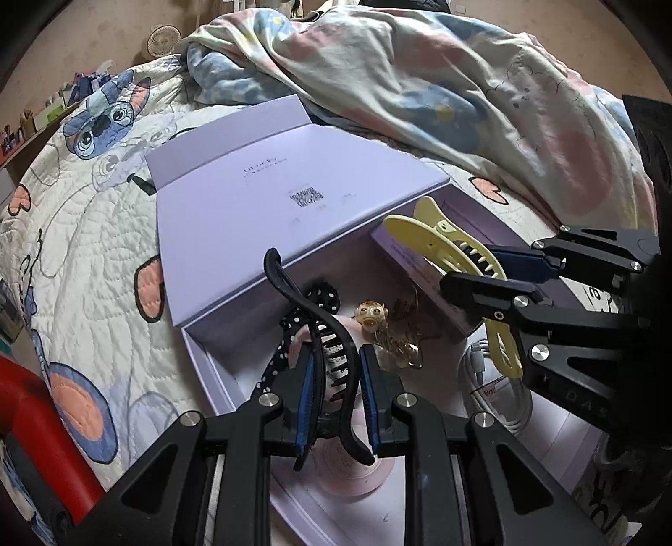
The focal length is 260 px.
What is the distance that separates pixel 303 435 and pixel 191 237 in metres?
0.154

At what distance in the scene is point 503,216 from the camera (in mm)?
252

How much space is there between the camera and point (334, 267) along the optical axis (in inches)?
6.59

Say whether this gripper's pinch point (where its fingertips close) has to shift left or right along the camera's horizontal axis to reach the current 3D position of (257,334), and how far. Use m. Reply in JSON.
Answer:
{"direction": "left", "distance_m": 0.051}

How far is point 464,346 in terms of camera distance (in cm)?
16.7

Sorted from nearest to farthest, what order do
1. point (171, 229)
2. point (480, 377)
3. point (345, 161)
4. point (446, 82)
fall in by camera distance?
point (480, 377) < point (171, 229) < point (345, 161) < point (446, 82)

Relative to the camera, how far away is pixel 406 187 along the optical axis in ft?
0.573

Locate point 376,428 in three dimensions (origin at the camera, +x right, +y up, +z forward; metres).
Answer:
(0.013, -0.045, 0.072)

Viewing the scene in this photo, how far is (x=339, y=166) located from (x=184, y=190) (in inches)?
6.30

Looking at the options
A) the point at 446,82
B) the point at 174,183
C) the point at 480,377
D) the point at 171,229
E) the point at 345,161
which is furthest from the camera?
the point at 446,82

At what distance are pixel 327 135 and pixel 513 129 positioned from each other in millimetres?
263

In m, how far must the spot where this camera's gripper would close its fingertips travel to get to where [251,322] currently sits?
0.056

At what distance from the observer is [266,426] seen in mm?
70

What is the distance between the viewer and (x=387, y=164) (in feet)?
0.659

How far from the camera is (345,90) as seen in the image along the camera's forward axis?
31.7 centimetres

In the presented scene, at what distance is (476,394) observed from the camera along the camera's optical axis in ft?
0.455

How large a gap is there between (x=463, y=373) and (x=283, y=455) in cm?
13.6

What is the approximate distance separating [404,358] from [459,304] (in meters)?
0.054

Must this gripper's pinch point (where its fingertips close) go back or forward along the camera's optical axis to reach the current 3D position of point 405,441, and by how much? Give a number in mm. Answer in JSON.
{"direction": "back", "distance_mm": 66}

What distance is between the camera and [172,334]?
15.7 centimetres

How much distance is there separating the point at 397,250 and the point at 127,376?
0.209 meters

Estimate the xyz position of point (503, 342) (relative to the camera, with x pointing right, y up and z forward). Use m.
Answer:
(0.086, -0.030, 0.109)

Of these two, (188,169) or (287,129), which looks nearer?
(188,169)

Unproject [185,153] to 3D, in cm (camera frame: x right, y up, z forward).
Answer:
(-18.1, 15.9, 24.5)

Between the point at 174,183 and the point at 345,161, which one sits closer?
the point at 345,161

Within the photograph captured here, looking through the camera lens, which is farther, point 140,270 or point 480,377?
point 140,270

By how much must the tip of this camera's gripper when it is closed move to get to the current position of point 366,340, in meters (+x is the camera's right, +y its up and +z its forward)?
(0.018, 0.002, 0.015)
